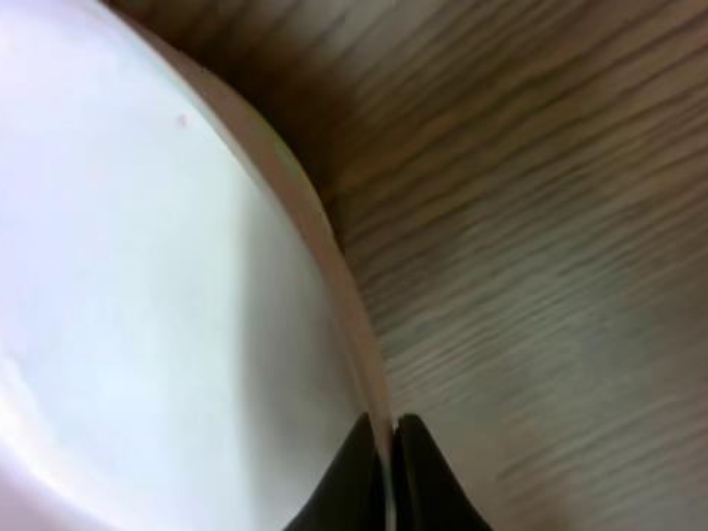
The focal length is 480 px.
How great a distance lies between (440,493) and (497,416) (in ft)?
0.58

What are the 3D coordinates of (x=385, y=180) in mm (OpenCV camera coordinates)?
(12, -32, 182)

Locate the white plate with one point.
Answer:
(114, 295)

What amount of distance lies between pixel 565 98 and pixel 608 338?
10.4 centimetres

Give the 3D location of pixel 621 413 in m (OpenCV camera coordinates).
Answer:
(0.126, 0.070, 0.215)

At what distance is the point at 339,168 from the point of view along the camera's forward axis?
182 millimetres

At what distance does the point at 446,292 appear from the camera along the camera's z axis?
0.20 m

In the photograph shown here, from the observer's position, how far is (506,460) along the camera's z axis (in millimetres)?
235

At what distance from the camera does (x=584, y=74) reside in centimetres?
15.7

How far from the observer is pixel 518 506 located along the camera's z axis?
247mm

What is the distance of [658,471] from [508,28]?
22.0 centimetres

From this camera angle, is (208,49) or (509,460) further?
(509,460)

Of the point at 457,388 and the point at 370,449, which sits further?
the point at 457,388

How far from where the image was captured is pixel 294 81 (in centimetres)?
17.1

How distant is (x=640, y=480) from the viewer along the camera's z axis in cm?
23.1

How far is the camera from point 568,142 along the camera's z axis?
167 millimetres

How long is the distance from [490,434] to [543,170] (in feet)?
0.43

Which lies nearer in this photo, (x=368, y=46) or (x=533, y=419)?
(x=368, y=46)
